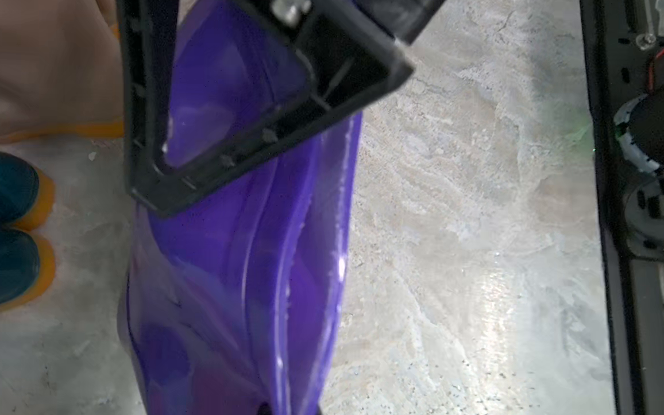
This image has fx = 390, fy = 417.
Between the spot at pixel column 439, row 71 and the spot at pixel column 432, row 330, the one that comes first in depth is the spot at pixel column 432, row 330.
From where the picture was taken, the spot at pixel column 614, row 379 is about 31.3 cm away.
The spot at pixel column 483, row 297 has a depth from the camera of 32.3 cm.
